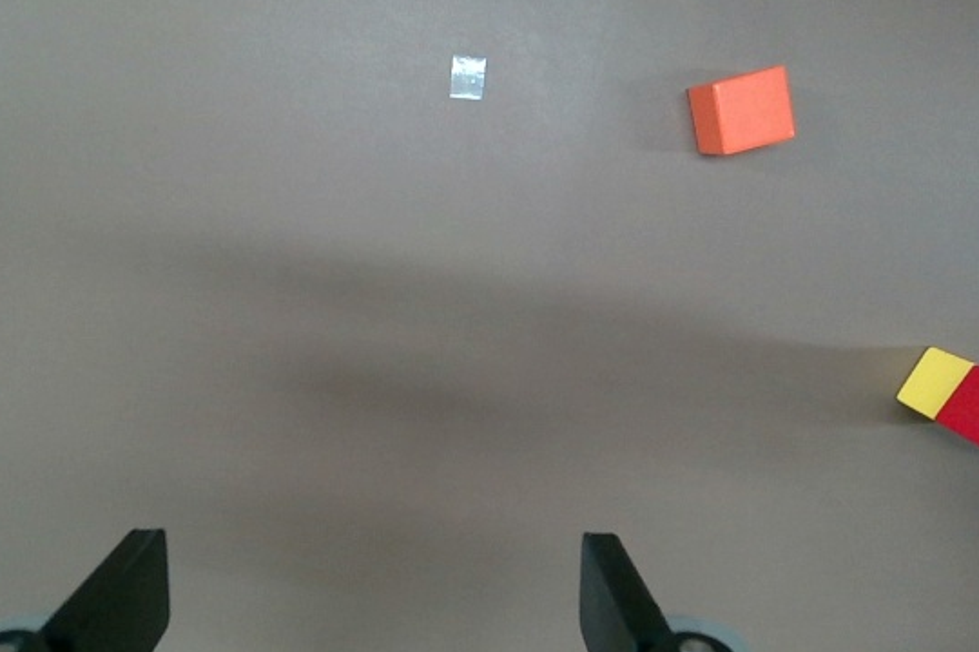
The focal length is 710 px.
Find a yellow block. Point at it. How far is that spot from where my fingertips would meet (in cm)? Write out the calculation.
Where the fingertips would meet: pixel (376, 548), depth ≈ 16.4 cm
Yellow block: pixel (941, 370), depth ≈ 52.7 cm
Ahead = object depth − fingertip depth = 52.7 − 16.4 = 36.3 cm
Right of the fingertips ≈ 40.5 cm
Down from the fingertips ≈ 0.4 cm
Straight-line distance = √(ahead² + right² + down²) = √(36.3² + 40.5² + 0.4²) = 54.4 cm
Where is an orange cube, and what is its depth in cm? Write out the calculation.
Pixel: (744, 113)
Edges: (733, 76), (751, 147)
Size in the image = √((751 − 733)² + (147 − 76)²) = 73 px
Real size ≈ 4.9 cm
Depth = focal length × real size ÷ size in the image = 710 × 4.9 ÷ 73 = 47.7 cm
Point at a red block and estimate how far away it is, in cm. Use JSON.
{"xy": [969, 412], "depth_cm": 48.8}
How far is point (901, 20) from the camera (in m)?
0.505
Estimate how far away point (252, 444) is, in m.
0.573
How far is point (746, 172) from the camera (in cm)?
52.7
